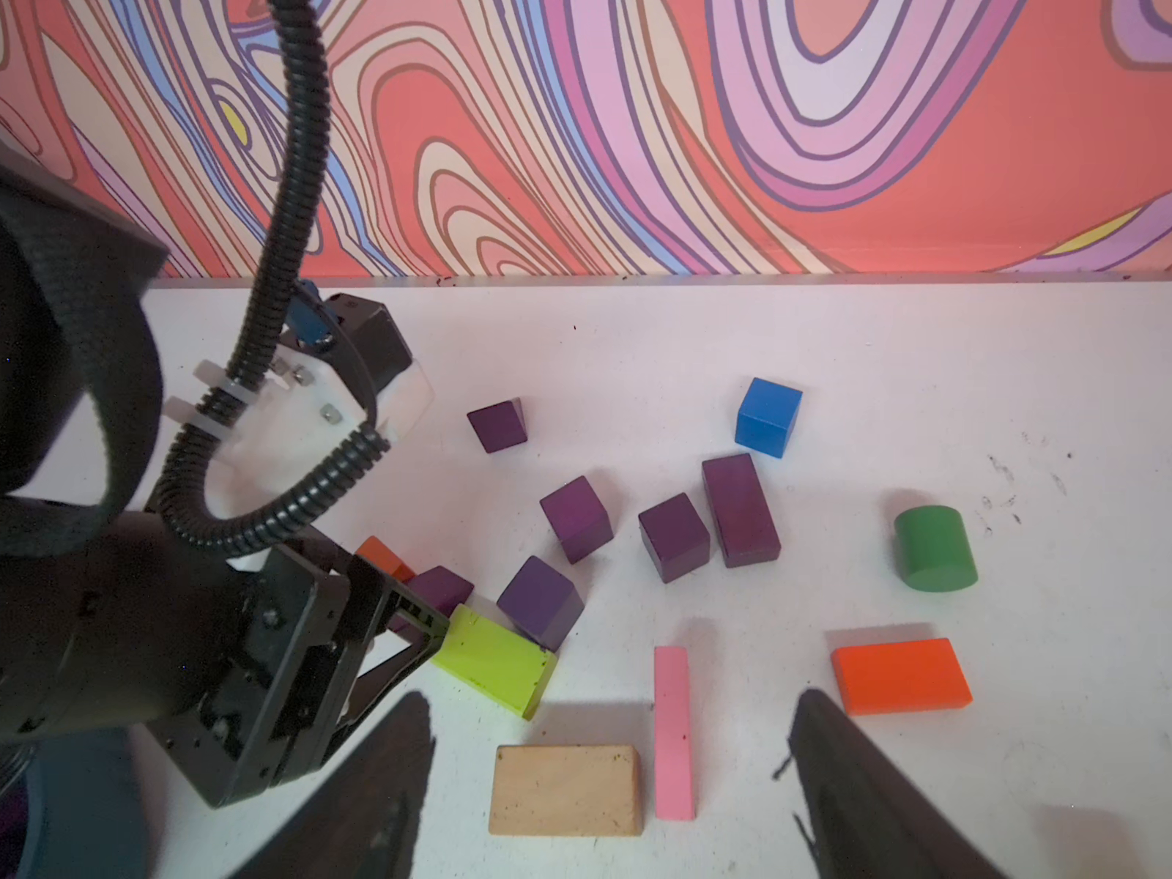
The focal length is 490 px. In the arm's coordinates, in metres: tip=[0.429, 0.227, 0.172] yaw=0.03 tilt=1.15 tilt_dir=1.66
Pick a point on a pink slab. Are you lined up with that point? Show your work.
Pink slab: at (672, 729)
Going straight down, the gripper lands at: (656, 798)
Error right in the picture ≈ 0.008 m
Error up in the picture ≈ 0.023 m
Picture right, in the arm's axes = (cos(yaw), sin(yaw)) = (cos(0.03), sin(0.03)) = (1.000, 0.030)
Picture up, in the arm's axes = (-sin(yaw), cos(yaw)) = (-0.030, 1.000)
Move = error right × picture right + error up × picture up = 0.008 × (1.000, 0.030) + 0.023 × (-0.030, 1.000) = (0.007, 0.023) m
New position = tip + move = (0.429, 0.227) + (0.007, 0.023) = (0.436, 0.250) m
Length of the move = √(0.007² + 0.023²) = 0.024 m
Lined up (within 0.02 m)? 0.024 ≥ 0.02, so no
